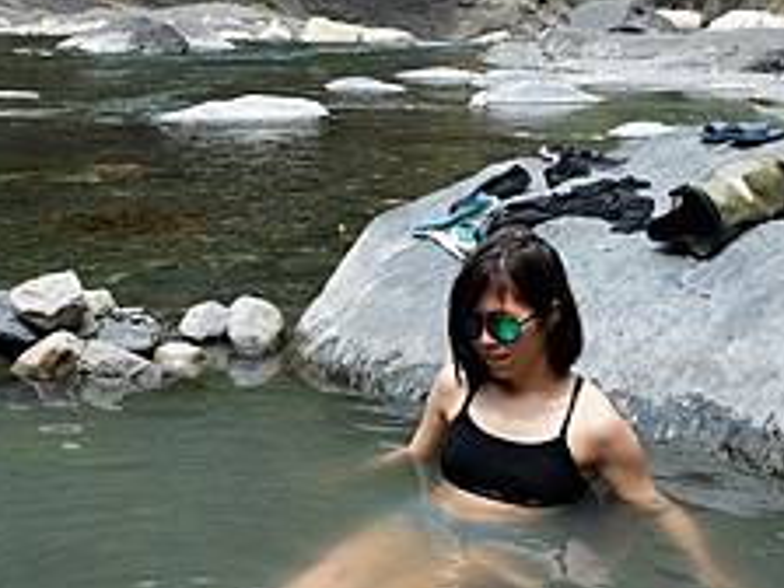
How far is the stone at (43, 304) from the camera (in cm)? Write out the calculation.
Edge pixels: (10, 300), (88, 300)
Actual size: about 32.0 cm
Apparent size = 88 - 10 = 78 px
Focal length: about 1530 px
Depth = focal length * actual size / apparent size = 1530 * 32.0 / 78 = 627.7 cm
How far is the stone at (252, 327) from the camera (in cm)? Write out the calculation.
Edge pixels: (254, 296), (254, 360)
Actual size: about 27.2 cm
Apparent size = 360 - 296 = 64 px
Depth = focal length * actual size / apparent size = 1530 * 27.2 / 64 = 650.2 cm
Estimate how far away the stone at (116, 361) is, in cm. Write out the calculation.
Edge pixels: (79, 354), (155, 376)
Actual size: about 30.7 cm
Apparent size = sqrt((155 - 79)^2 + (376 - 354)^2) = 79 px
Depth = focal length * actual size / apparent size = 1530 * 30.7 / 79 = 594.6 cm
